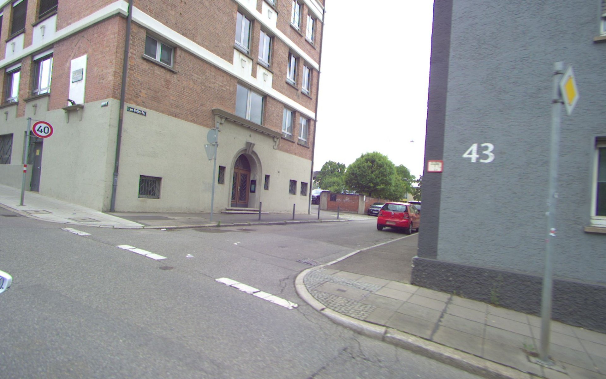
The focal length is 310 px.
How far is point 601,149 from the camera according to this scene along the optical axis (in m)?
4.56

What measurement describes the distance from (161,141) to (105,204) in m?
3.28

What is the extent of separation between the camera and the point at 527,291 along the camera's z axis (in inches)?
185

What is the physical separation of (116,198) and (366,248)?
30.6 feet

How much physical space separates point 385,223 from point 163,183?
1028 centimetres

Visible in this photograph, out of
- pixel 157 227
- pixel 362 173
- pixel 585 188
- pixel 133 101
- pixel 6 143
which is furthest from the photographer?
pixel 362 173

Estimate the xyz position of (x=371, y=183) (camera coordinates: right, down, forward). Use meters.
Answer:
(7.73, -1.57, 36.21)

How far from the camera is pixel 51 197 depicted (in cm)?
1363

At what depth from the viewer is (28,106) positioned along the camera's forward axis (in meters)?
15.4

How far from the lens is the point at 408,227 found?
48.1 feet

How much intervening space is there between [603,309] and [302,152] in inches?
768

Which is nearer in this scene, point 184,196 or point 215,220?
point 215,220

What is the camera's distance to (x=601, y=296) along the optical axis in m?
4.25

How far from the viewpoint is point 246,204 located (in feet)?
61.4

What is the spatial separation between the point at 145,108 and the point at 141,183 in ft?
9.64

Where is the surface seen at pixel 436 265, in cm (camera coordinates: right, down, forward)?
(227, 112, 536)

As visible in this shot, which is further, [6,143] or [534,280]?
[6,143]

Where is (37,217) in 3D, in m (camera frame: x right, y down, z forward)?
(-7.91, 0.56, 9.23)

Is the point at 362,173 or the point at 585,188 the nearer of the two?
the point at 585,188

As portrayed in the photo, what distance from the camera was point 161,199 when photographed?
1324 centimetres

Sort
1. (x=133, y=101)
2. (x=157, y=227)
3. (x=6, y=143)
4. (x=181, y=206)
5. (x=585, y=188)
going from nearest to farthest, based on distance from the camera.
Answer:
(x=585, y=188) < (x=157, y=227) < (x=133, y=101) < (x=181, y=206) < (x=6, y=143)

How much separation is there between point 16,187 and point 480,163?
20331 mm

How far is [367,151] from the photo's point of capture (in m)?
37.3
